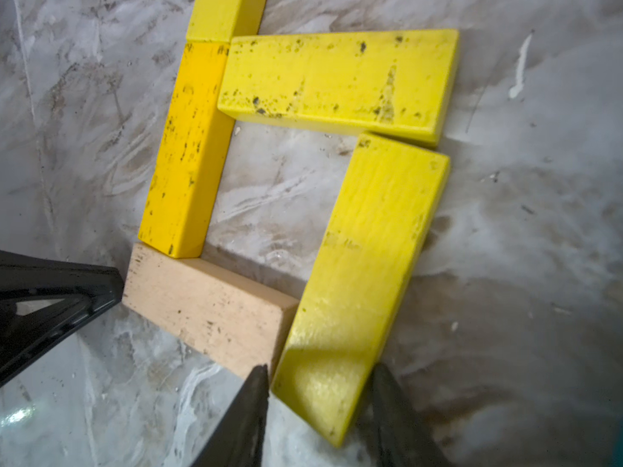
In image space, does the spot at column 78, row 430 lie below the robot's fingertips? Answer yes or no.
Yes.
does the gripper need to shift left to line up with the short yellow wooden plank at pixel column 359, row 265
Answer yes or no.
no
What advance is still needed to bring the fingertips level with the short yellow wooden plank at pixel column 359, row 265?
Around 13 mm forward.
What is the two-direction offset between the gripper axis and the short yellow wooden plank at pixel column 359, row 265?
Move 12 mm right and 35 mm up.
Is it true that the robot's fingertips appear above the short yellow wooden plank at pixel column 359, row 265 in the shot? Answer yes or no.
No.
